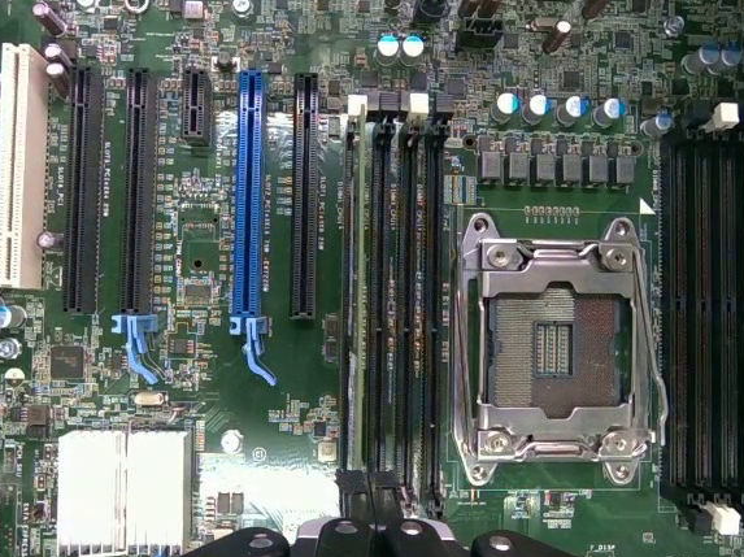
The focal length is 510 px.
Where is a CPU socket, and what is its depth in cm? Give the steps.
Location: (556, 368)
Endpoints: (559, 240), (559, 460)
Size in the image = 460 − 240 = 220 px
Actual size ≈ 8.3 cm
Distance from the camera = focal length × actual size ÷ size in the image = 510 × 8.3 ÷ 220 = 19.2 cm
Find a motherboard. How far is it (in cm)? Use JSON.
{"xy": [275, 238], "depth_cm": 19.5}
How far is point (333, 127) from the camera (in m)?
0.196
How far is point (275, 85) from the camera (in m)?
0.196
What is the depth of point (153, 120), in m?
0.193
